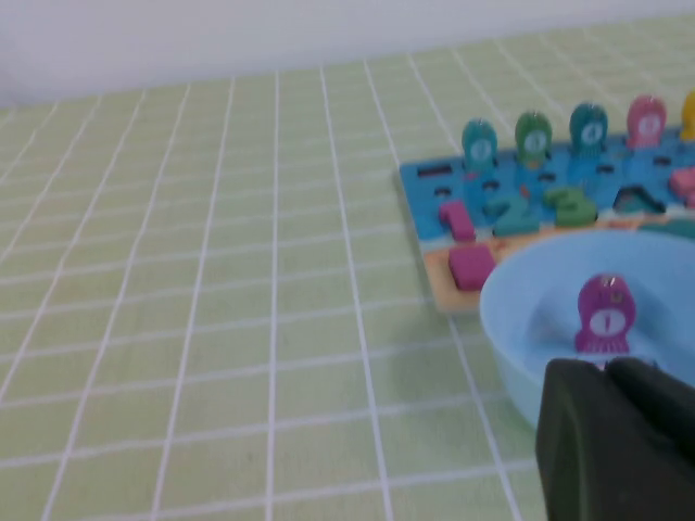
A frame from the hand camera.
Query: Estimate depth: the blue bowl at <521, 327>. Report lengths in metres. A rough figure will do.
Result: ~0.34 metres
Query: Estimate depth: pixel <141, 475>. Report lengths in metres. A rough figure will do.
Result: ~0.31 metres
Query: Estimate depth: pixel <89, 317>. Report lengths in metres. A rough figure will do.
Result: ~0.42 metres
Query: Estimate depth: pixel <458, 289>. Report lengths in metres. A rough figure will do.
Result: ~0.39 metres
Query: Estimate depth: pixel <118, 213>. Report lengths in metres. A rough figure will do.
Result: ~0.54 metres
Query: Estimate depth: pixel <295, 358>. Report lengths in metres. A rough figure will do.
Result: ~0.36 metres
